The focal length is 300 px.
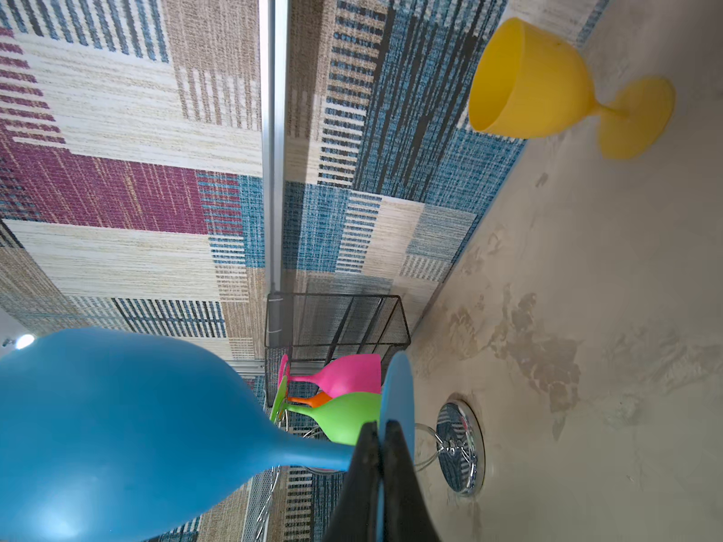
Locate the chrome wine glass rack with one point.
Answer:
(460, 446)

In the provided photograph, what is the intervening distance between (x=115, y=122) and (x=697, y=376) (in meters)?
0.700

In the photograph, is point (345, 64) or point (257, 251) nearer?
point (345, 64)

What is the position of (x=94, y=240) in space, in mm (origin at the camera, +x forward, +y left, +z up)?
(582, 480, 53)

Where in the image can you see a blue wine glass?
[91,432]

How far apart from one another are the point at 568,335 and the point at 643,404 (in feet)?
0.316

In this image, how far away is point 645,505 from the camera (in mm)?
262

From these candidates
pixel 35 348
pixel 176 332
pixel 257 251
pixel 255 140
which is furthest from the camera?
pixel 176 332

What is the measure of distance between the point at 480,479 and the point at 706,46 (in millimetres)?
567

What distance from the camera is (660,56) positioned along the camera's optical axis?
27.9 centimetres

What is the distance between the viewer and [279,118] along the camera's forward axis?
401 millimetres

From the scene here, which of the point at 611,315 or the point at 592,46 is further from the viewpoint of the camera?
the point at 592,46

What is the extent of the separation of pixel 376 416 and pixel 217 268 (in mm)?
451

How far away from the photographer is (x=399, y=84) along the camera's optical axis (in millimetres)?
432

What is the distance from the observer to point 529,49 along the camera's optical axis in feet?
0.754

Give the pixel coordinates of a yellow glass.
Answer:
(532, 85)

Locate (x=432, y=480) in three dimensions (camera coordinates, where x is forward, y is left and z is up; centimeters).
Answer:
(66.5, -15.8, -43.1)

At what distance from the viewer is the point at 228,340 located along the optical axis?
0.872 metres

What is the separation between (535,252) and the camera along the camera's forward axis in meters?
0.419

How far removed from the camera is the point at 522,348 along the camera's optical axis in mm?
430
